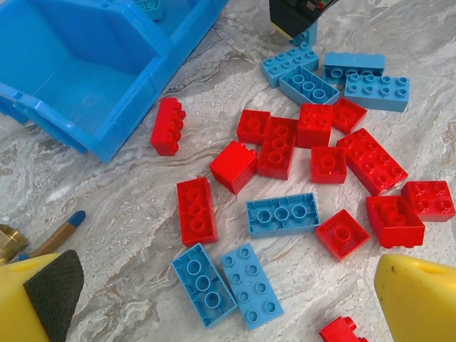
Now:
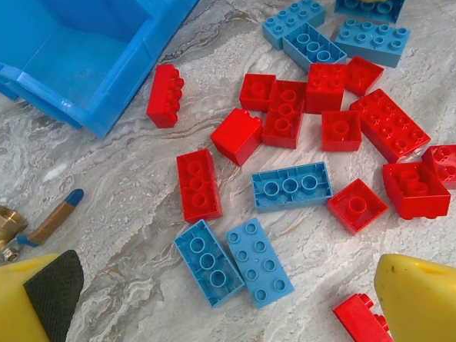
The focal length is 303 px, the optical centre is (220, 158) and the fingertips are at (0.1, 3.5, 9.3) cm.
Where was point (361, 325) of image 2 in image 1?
out of view
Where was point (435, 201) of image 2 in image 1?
[412, 232]
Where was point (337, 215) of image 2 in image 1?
[324, 242]
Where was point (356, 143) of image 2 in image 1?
[342, 176]
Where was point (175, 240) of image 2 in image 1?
[173, 262]
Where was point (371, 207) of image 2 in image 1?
[355, 236]
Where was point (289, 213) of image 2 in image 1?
[280, 239]
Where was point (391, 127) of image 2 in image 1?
[373, 163]
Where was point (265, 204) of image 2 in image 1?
[258, 231]
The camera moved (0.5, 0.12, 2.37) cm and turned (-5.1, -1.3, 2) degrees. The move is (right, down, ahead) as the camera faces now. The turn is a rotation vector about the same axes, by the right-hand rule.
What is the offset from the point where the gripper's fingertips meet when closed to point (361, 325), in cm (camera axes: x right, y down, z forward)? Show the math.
In image 1: out of view, so can't triangulate
Depth ≈ 19.8 cm
Right of the camera ≈ 9.4 cm
Down from the camera ≈ 11.1 cm
Offset = (right, down, depth) - fingertips = (9.4, 11.1, 19.8) - (0.1, 3.5, 9.3) = (9.3, 7.6, 10.5) cm
Would the fingertips close on that exact spot? no
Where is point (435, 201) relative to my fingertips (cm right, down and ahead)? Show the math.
In image 1: (412, 232)
Lens distortion: small
Corrected for the turn = (412, 232) rotated by (5.1, 1.3, -2) degrees = (420, 198)
Disparity in x = 420 - 435 = -15 px
Pixels from centre = 420 - 220 = 200 px
Depth = (focal length * move right - pixels from centre * move ahead) / disparity = (303 * 0.5 - 200 * 2.37) / (-15) = (151.5 - 474) / (-15) = -322.5 / (-15) = 21.5 cm
Right of the camera ≈ 15.5 cm
Down from the camera ≈ 3.2 cm
Offset = (right, down, depth) - fingertips = (15.5, 3.2, 21.5) - (0.1, 3.5, 9.3) = (15.4, -0.3, 12.2) cm
Would the fingertips close on that exact spot? no
